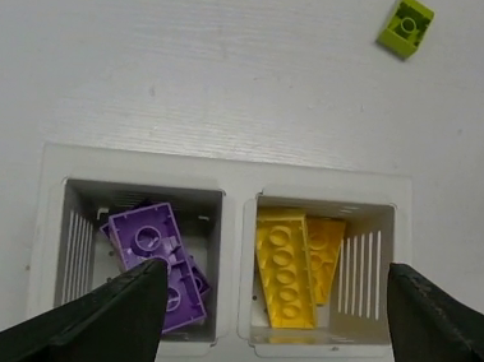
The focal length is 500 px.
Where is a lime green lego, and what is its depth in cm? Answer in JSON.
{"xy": [400, 37], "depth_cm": 40.4}
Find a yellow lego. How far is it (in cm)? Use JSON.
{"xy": [281, 245], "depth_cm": 29.8}
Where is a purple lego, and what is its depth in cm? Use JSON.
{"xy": [144, 232], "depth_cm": 26.0}
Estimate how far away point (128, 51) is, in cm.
37.5
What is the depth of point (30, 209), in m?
0.347
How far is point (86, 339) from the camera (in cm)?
9.3
